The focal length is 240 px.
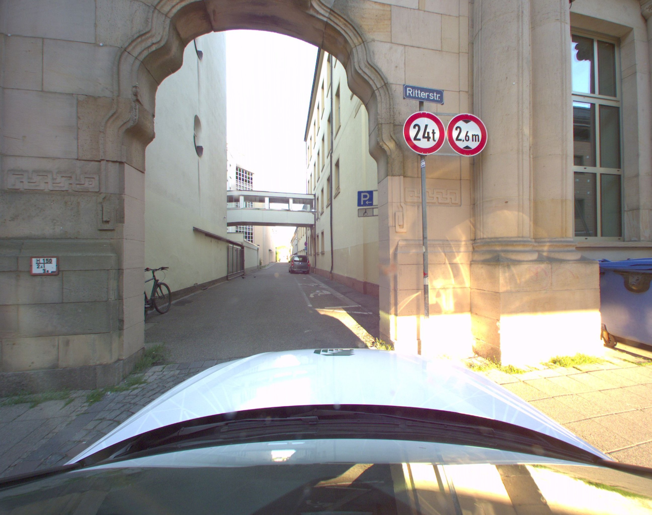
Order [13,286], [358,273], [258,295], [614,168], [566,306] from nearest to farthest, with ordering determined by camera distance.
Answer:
[13,286]
[566,306]
[614,168]
[258,295]
[358,273]

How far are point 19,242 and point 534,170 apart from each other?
6565mm

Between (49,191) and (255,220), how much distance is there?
736 inches

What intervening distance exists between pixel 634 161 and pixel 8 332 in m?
9.48

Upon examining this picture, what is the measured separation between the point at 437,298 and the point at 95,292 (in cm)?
431

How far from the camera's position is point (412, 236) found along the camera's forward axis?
142 inches

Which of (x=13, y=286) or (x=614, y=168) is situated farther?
(x=614, y=168)

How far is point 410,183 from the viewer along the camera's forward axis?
143 inches

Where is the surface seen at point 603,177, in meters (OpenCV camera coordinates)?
(5.33, -1.50, 4.76)

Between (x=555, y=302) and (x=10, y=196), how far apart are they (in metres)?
6.82

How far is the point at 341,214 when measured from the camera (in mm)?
12219

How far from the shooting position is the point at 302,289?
32.8ft

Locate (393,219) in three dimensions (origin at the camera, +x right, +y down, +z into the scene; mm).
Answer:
(919, -517, 3545)

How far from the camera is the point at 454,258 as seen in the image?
3.62 m

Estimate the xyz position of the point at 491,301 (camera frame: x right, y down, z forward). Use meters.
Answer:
(2.14, 0.59, 3.24)

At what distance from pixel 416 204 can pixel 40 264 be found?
182 inches

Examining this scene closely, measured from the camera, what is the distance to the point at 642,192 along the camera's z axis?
443 centimetres

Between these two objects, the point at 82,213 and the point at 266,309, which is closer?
the point at 82,213

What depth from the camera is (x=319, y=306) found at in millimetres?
6505

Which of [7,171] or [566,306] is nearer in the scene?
[7,171]

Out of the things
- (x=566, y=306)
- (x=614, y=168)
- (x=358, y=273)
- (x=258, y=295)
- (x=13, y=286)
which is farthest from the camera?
(x=358, y=273)

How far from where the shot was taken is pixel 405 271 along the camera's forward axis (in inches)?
137

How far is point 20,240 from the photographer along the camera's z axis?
8.92 feet
